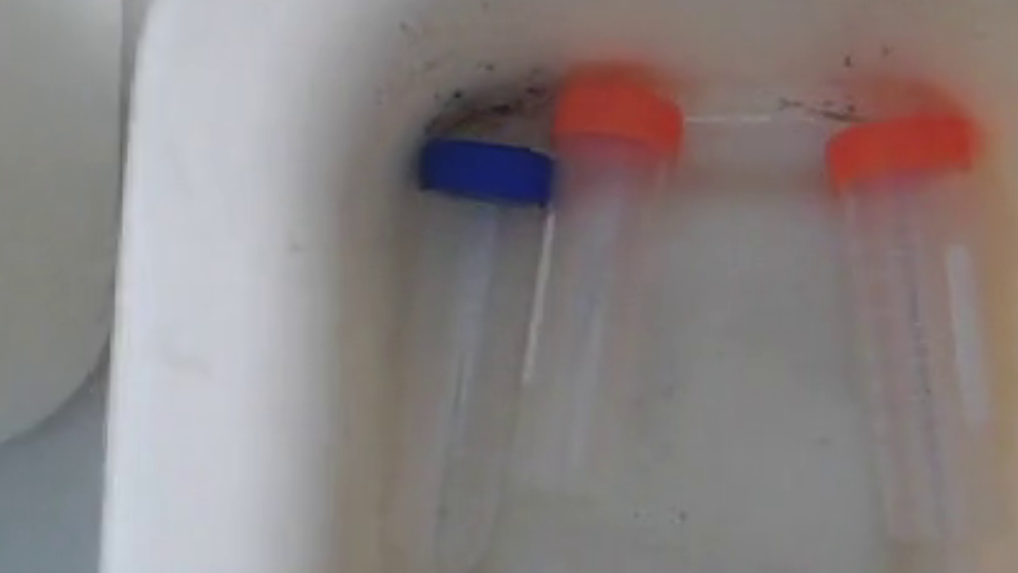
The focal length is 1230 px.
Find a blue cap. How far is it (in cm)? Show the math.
Position in the image: (478, 171)
Opposite edges: (418, 164), (552, 181)
Size in pixels = √((552 - 418)² + (181 - 164)²) = 135 px
Actual size ≈ 3.4 cm
Distance from the camera = focal length · actual size / size in pixels = 1230 · 3.4 / 135 = 31.0 cm
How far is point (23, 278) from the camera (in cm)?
29.9
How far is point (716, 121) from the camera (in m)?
0.33
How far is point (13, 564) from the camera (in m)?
0.35
